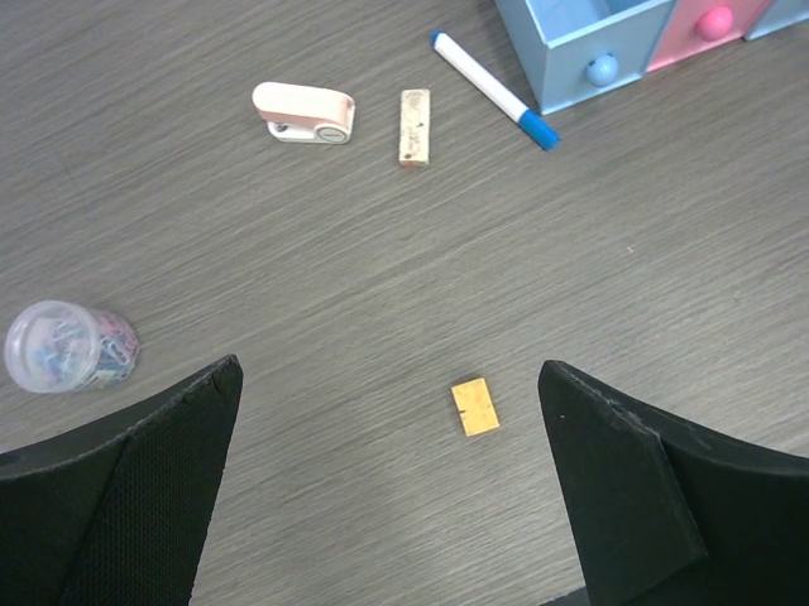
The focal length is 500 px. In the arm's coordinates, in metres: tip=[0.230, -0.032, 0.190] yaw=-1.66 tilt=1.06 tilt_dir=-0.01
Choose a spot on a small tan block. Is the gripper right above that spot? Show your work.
Small tan block: at (473, 400)
Where the gripper would land: (439, 381)
Gap right in the picture ≈ 0.022 m
Gap up in the picture ≈ -0.012 m
Picture right, in the arm's axes = (cos(yaw), sin(yaw)) = (cos(-1.66), sin(-1.66)) = (-0.089, -0.996)
Picture up, in the arm's axes = (-sin(yaw), cos(yaw)) = (0.996, -0.089)
Move = gap right · picture right + gap up · picture up = 0.022 · (-0.089, -0.996) + (-0.012) · (0.996, -0.089) = (-0.014, -0.021) m
Goal = tip + move = (0.230, -0.032) + (-0.014, -0.021) = (0.216, -0.053) m
Length of the move = √((-0.014)² + (-0.021)²) = 0.025 m
Lined up (within 0.02 m)? 0.025 ≥ 0.02, so no
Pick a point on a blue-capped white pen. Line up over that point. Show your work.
Blue-capped white pen: at (529, 120)
Where the gripper would land: (439, 381)
Gap right in the picture ≈ 0.066 m
Gap up in the picture ≈ 0.175 m
Picture right, in the arm's axes = (cos(yaw), sin(yaw)) = (cos(-1.66), sin(-1.66)) = (-0.089, -0.996)
Picture up, in the arm's axes = (-sin(yaw), cos(yaw)) = (0.996, -0.089)
Move = gap right · picture right + gap up · picture up = 0.066 · (-0.089, -0.996) + 0.175 · (0.996, -0.089) = (0.168, -0.081) m
Goal = tip + move = (0.230, -0.032) + (0.168, -0.081) = (0.398, -0.113) m
Length of the move = √(0.168² + (-0.081)²) = 0.187 m
Lined up already (within 0.02 m)? 0.187 ≥ 0.02, so no
